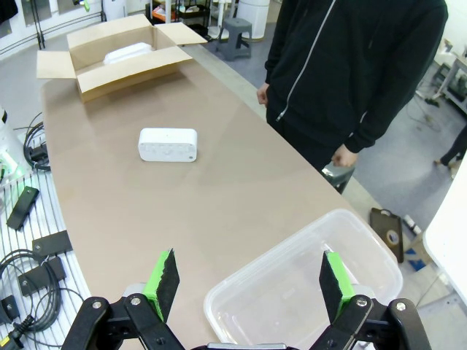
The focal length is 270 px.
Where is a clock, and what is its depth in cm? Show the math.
Pixel: (168, 144)
Edges: (138, 144), (197, 145)
Apparent size = √((197 - 138)² + (145 - 144)²) = 59 px
Physical size ≈ 13.6 cm
Depth = focal length × physical size / apparent size = 270 × 13.6 / 59 = 62.2 cm
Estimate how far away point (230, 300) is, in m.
0.452
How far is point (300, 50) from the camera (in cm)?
68.6
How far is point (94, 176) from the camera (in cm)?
58.0
